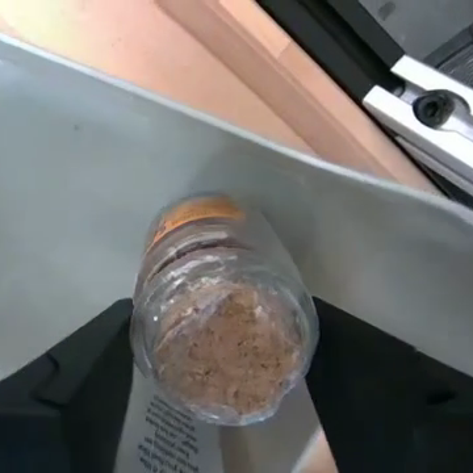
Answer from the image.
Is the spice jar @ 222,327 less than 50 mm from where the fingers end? yes
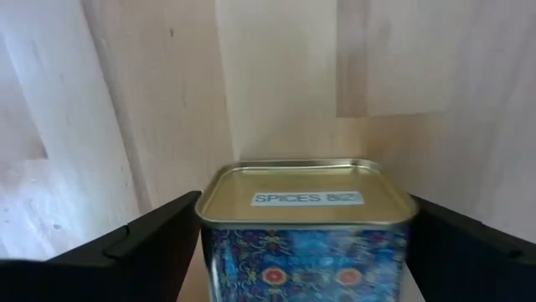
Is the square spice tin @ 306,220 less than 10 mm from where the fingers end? no
